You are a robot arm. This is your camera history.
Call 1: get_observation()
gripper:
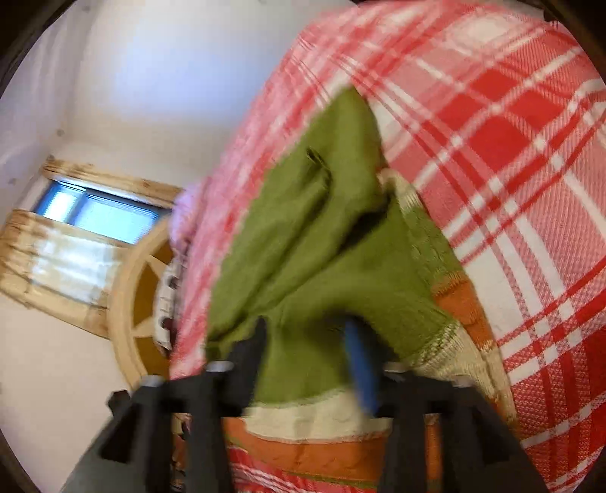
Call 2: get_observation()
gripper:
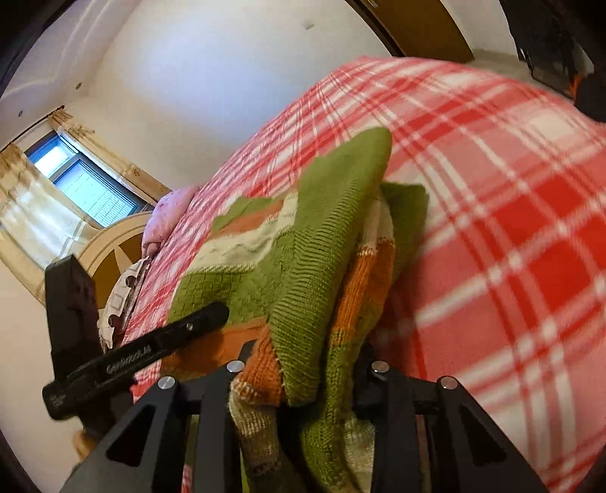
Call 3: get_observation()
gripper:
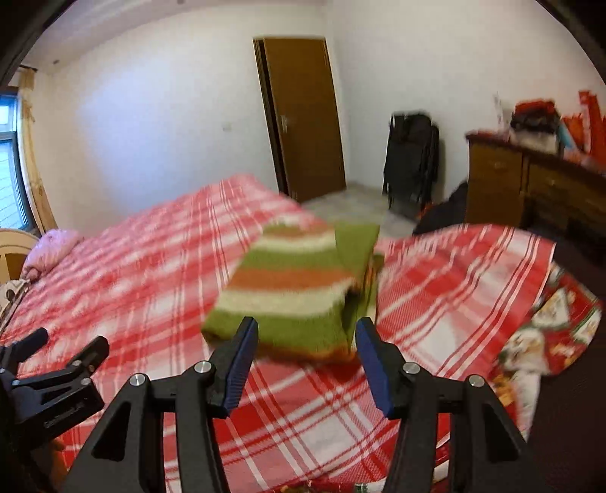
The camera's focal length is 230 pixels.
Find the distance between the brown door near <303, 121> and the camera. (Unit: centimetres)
That's 222.4 centimetres.
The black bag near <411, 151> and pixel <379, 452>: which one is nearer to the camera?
I'd say pixel <379, 452>.
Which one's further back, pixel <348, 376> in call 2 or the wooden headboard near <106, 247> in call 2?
The wooden headboard near <106, 247> in call 2 is farther.
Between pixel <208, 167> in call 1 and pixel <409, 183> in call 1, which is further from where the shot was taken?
It's pixel <208, 167> in call 1.
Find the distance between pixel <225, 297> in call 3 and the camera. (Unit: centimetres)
Roughly 30.8 centimetres from the viewpoint.
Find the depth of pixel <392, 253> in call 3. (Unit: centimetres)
Somewhere near 46.1 centimetres.
